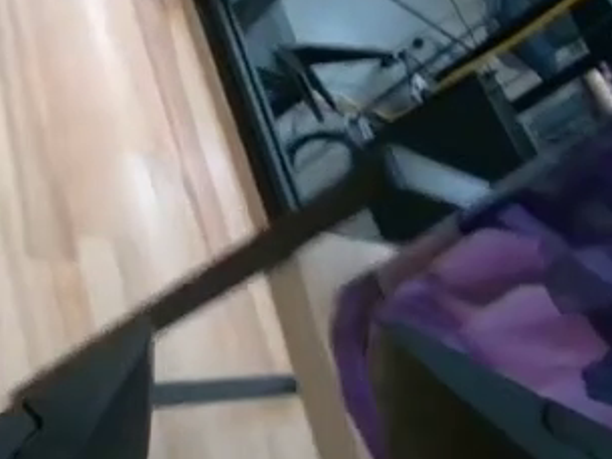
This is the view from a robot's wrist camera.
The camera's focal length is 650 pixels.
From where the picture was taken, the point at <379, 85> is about 3082 millimetres away.
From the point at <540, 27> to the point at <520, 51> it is 127 millimetres.
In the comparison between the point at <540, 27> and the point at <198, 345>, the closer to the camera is the point at <198, 345>.
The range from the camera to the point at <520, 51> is 2757 millimetres.
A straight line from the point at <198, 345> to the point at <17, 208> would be 113 millimetres long.
